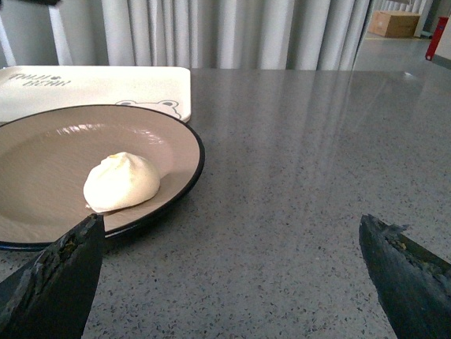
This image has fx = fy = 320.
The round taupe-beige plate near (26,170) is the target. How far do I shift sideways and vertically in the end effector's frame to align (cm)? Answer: To line the gripper up with the round taupe-beige plate near (26,170) in its own frame, it should move 17.6 cm left and 9.7 cm down.
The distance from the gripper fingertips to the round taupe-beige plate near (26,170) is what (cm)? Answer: Around 26.9 cm to the round taupe-beige plate near (26,170).
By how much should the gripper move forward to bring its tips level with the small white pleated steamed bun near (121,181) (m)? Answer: 0.114 m in the pointing direction.
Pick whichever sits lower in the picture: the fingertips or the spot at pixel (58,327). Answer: In the picture, the spot at pixel (58,327) appears lower than the fingertips.
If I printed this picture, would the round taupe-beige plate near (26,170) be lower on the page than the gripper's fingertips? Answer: No.
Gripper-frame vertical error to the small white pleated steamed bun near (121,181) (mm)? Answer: The gripper's vertical error to the small white pleated steamed bun near (121,181), expressed in its own frame, is 64 mm down.
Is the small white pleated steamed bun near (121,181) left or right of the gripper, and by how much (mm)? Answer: Approximately 65 mm left.
